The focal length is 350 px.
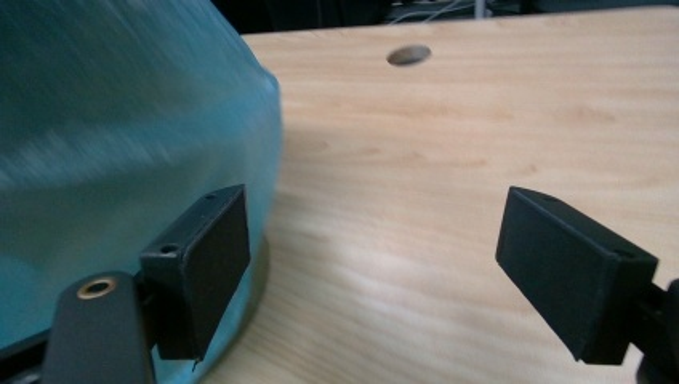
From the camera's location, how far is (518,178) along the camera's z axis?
0.24 m

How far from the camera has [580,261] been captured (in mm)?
71

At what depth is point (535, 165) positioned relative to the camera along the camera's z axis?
0.24 meters

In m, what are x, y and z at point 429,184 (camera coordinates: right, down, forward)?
(0.066, -0.005, 0.253)

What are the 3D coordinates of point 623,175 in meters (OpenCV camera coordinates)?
(0.180, -0.010, 0.218)

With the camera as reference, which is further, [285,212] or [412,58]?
[412,58]

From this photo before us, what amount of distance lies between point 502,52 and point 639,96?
13.1 centimetres

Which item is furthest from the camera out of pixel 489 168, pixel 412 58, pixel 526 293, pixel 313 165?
pixel 412 58

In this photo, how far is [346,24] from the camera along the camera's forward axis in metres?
1.61

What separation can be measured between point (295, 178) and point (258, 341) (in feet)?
0.44

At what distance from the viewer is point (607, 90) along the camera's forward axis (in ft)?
0.90

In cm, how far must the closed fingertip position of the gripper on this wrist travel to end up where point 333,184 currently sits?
16.6

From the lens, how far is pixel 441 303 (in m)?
0.19

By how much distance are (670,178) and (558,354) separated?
0.449 feet

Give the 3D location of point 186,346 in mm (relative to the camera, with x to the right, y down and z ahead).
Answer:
(-30, 31, 68)

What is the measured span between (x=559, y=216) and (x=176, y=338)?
0.283 ft

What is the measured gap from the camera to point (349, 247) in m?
0.23

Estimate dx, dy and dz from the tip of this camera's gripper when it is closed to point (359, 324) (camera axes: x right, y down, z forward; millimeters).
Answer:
(3, 68, 83)

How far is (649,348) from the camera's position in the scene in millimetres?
63

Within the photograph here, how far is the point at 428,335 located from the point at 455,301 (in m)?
0.02

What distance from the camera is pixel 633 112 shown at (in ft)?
0.83

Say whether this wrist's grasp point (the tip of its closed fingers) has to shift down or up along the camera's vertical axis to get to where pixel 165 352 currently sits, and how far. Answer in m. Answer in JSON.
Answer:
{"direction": "down", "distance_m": 0.026}

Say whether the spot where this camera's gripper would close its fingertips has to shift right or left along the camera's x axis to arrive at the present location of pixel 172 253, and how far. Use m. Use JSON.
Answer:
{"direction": "left", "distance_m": 0.039}

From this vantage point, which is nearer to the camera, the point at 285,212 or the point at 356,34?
the point at 285,212

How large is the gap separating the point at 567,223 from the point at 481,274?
0.429 feet

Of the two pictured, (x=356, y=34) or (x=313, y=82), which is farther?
(x=356, y=34)

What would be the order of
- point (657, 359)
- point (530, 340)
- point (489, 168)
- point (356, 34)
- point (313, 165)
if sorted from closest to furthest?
point (657, 359)
point (530, 340)
point (489, 168)
point (313, 165)
point (356, 34)
